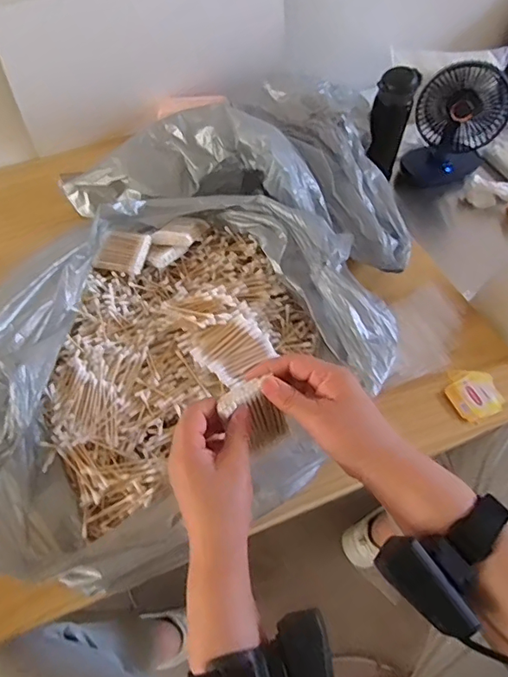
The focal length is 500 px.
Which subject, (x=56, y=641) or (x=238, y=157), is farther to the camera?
(x=238, y=157)

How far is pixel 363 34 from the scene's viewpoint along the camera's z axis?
3.087 feet

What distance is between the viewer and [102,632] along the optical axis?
662mm

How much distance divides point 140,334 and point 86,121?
59.6cm

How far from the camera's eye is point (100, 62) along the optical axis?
89.3 cm

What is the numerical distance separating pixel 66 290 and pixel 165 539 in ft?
0.97

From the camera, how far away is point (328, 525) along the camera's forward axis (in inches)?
41.68

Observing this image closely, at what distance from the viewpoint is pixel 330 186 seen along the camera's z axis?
29.48 inches

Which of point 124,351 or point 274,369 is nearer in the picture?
point 274,369

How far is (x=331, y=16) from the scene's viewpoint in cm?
91.8

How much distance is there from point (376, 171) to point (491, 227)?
32.3cm

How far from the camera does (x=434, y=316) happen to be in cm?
72.9

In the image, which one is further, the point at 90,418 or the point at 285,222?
the point at 285,222

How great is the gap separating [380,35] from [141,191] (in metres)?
0.57

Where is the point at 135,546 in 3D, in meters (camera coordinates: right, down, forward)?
(-0.115, 0.197, 0.479)

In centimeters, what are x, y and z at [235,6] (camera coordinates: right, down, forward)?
(-3.5, -62.7, 89.9)

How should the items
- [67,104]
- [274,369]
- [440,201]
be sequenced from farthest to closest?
[440,201] → [67,104] → [274,369]

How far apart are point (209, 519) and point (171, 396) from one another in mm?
188

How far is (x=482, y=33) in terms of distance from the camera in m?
1.26

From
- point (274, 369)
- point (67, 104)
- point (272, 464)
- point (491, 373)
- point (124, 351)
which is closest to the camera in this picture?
point (274, 369)

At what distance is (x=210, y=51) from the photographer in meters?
0.95

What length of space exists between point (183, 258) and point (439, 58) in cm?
71.4

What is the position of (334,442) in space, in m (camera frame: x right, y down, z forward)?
(0.063, 0.082, 0.414)
